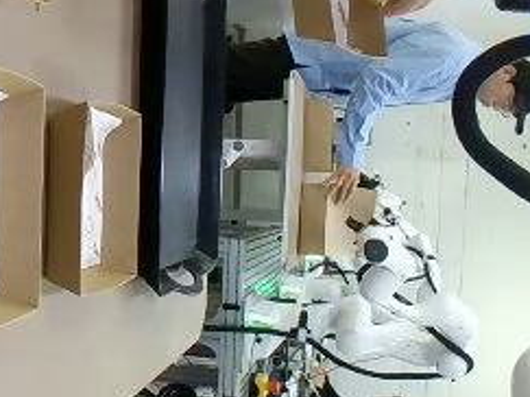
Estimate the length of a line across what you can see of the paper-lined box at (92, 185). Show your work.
Actual span ≈ 15.6 cm
Edge pixels: (90, 293), (95, 104)
Apparent span = √((95 - 90)² + (293 - 104)²) = 189 px
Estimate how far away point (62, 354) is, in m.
0.649
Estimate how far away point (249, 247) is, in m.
3.005
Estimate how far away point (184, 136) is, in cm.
86.5
